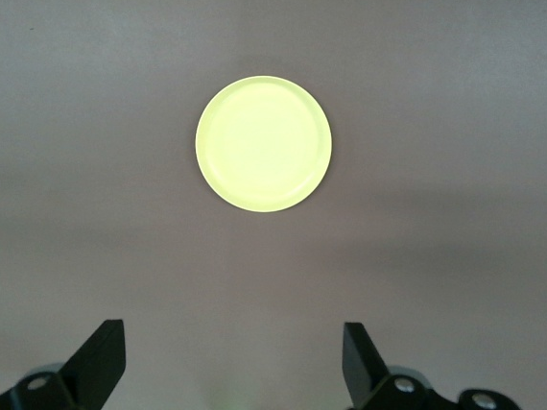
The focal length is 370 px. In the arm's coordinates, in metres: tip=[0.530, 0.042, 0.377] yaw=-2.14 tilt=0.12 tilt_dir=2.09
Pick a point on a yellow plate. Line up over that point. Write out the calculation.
Yellow plate: at (263, 132)
Where the gripper would land: (267, 178)
Offset right in the picture ≈ -0.005 m
Offset up in the picture ≈ 0.064 m
Picture right, in the arm's axes = (cos(yaw), sin(yaw)) = (cos(-2.14), sin(-2.14)) = (-0.539, -0.842)
Picture up, in the arm's axes = (-sin(yaw), cos(yaw)) = (0.842, -0.539)
Move = offset right · picture right + offset up · picture up = -0.005 · (-0.539, -0.842) + 0.064 · (0.842, -0.539) = (0.057, -0.030) m
Goal = tip + move = (0.530, 0.042) + (0.057, -0.030) = (0.587, 0.012) m
Length of the move = √(0.057² + (-0.030)²) = 0.064 m
Lined up to begin with (within 0.02 m)? 0.064 ≥ 0.02, so no
